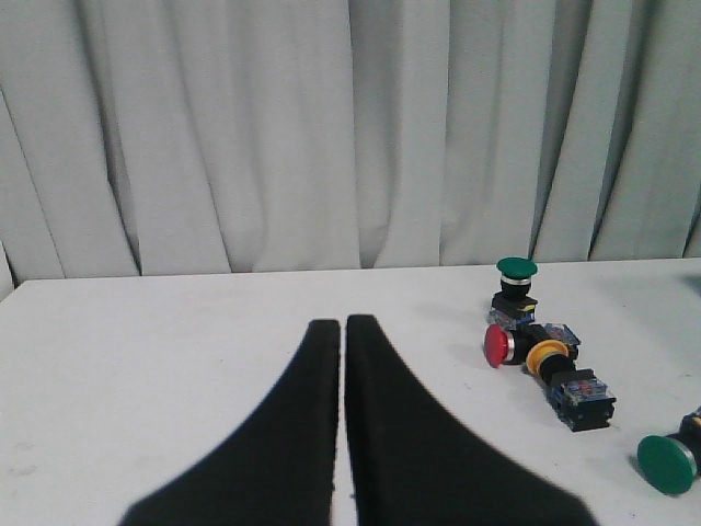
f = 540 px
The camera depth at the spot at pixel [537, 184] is 26.6 inches.
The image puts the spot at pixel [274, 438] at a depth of 2.9 inches.
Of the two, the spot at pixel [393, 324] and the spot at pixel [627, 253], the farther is the spot at pixel [627, 253].
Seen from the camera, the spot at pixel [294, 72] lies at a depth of 23.8 inches.
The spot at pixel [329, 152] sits 25.4 inches from the camera.
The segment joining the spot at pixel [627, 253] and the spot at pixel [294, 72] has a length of 19.2 inches.
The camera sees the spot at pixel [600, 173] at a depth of 26.1 inches.
